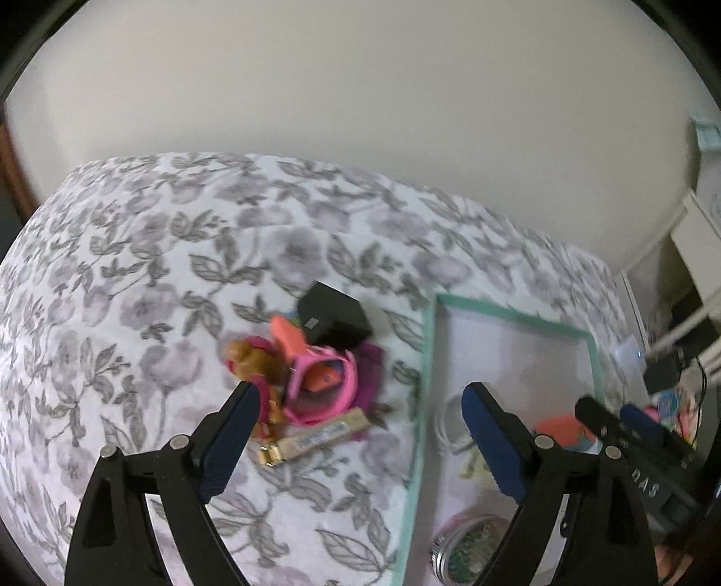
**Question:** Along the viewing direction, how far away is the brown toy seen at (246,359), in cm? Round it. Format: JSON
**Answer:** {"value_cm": 18}

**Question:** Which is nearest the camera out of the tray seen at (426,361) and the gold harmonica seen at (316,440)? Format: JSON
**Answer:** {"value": "gold harmonica"}

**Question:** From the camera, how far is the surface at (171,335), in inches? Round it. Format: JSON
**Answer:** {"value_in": 8}

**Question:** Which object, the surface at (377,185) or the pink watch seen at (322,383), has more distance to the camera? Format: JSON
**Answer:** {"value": "surface at (377,185)"}

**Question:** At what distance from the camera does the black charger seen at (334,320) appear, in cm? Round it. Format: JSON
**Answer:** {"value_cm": 19}

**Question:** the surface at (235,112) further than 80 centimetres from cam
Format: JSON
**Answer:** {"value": false}

